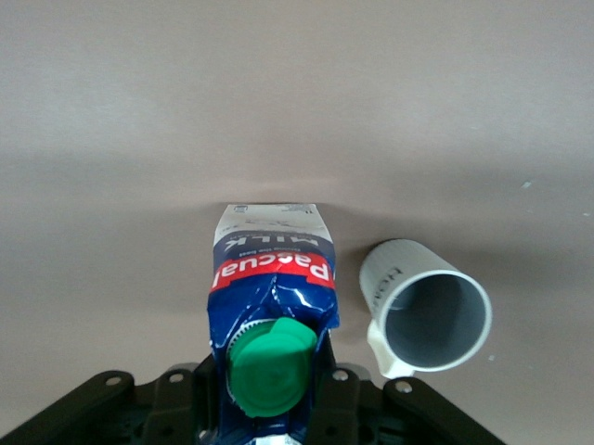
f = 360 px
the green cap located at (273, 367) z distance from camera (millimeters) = 121
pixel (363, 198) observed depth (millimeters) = 335
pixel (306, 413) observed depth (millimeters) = 126
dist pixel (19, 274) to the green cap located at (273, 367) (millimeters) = 341
